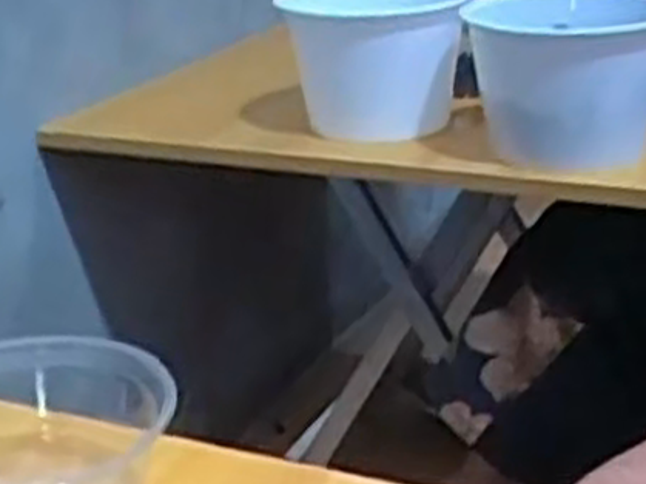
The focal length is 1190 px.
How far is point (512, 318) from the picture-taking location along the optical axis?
0.969m

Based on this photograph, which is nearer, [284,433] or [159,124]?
[159,124]

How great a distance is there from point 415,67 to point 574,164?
0.161m

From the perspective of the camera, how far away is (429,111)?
1064 millimetres

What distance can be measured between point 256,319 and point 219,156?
562 millimetres

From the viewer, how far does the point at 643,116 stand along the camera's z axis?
888 millimetres

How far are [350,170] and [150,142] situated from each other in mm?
200

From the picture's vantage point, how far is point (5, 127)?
3.472 feet

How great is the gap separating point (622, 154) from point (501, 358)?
197 mm

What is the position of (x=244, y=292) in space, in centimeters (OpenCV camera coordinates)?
(-9.8, 6.2, 148.5)

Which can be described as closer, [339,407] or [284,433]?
[339,407]

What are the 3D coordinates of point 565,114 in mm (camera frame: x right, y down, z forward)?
(177, -93, 868)

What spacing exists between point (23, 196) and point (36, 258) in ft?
0.186

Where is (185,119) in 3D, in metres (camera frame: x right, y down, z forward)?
(-0.121, -0.109, 1.054)

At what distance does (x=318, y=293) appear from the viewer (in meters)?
1.533

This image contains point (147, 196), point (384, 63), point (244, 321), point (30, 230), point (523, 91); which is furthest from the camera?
point (244, 321)

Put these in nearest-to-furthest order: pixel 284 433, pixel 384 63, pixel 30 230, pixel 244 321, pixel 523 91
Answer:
pixel 523 91 → pixel 384 63 → pixel 30 230 → pixel 244 321 → pixel 284 433

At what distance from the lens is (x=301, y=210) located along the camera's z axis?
1324 millimetres

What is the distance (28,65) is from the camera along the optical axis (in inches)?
43.98

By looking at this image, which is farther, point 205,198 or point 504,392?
point 205,198

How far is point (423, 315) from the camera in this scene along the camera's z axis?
3.839 feet

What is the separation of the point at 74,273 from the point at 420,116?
35.6 centimetres

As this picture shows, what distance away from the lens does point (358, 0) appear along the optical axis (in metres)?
1.017
